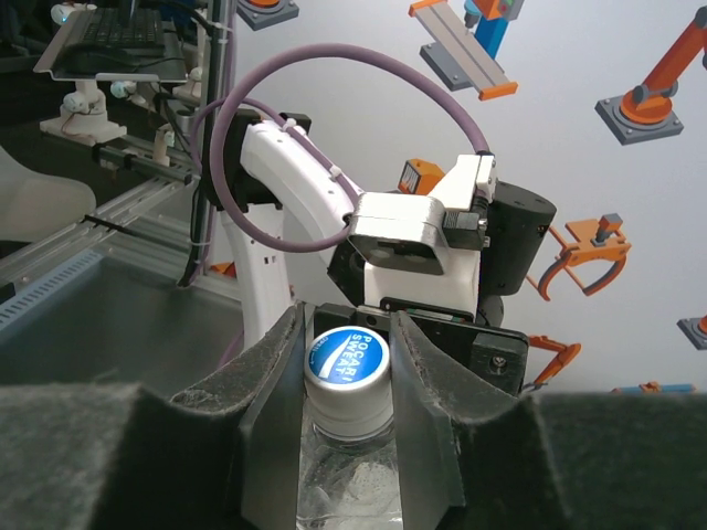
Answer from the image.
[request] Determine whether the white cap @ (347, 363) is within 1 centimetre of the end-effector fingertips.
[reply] no
